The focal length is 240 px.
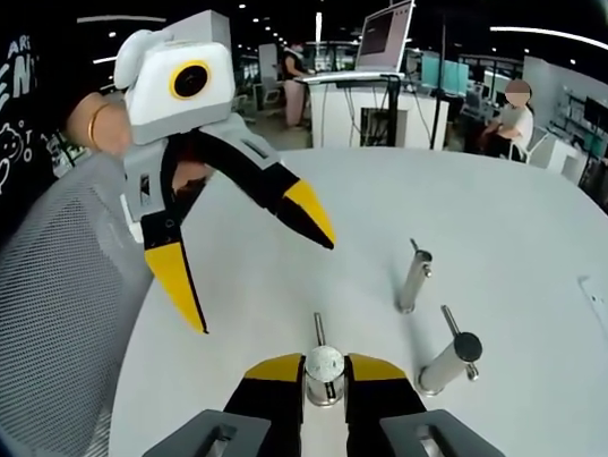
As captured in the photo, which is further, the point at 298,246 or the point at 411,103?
the point at 411,103

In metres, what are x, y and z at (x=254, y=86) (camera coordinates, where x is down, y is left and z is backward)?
(-2.950, 1.044, -4.274)

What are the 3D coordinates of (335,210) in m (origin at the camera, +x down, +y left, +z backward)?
(-0.024, -0.042, -0.318)

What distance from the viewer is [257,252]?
0.868ft

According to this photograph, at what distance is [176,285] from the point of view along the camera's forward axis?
107 millimetres

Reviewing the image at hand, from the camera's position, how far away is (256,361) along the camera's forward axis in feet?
0.54

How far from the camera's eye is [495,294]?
18.5 cm

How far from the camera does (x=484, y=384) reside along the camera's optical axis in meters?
0.12

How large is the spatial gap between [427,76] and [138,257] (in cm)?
195.0

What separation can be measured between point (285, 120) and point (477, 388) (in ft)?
14.45

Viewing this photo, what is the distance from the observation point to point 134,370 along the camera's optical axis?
0.488 feet

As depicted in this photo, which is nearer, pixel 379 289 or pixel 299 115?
pixel 379 289

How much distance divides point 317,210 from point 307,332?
10.0cm

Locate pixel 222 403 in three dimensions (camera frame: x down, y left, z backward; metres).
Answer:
(0.127, 0.062, -0.135)

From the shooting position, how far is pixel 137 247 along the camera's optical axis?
253 mm

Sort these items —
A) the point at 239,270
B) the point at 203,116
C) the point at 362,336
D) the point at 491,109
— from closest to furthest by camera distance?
1. the point at 203,116
2. the point at 362,336
3. the point at 239,270
4. the point at 491,109

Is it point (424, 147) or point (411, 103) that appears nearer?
point (411, 103)

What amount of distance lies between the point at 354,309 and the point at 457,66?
1877 millimetres

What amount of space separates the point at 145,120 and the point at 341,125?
1882 mm

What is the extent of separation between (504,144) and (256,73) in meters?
4.54

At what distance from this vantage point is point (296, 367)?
9.1 centimetres

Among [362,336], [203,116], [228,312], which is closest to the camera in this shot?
[203,116]

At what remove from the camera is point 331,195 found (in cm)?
35.0
